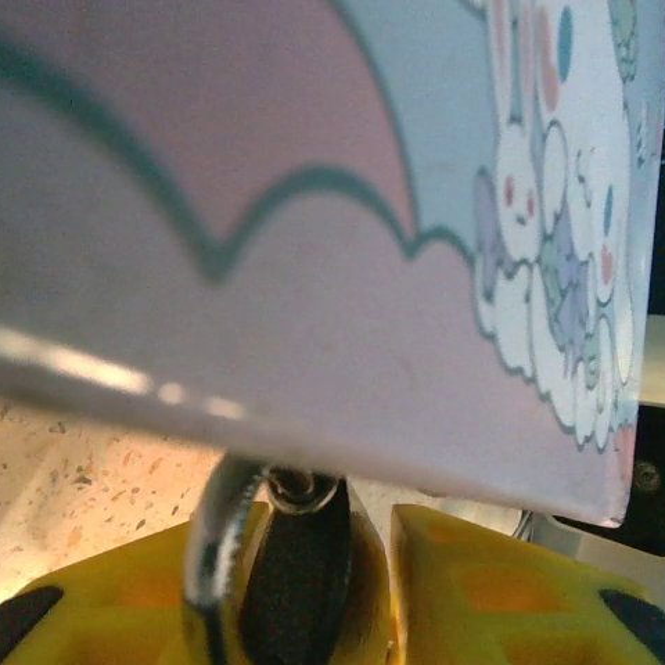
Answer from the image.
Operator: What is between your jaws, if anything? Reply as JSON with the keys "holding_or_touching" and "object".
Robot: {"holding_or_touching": true, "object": "dark object with a curved metal piece"}
Operator: Estimate the left/right move needed to align the gripper with the point at column 294, row 579. Report lengths in cm.
Robot: left: 0.5 cm
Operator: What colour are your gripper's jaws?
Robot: Yellow
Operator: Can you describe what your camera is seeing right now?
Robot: A pastel box-like object printed with white, long-eared cartoon characters fills most of the view, above yellow gripper jaws with a dark object and a curved metal piece between them, and a speckled surface below.
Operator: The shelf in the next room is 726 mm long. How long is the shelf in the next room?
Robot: 726 mm
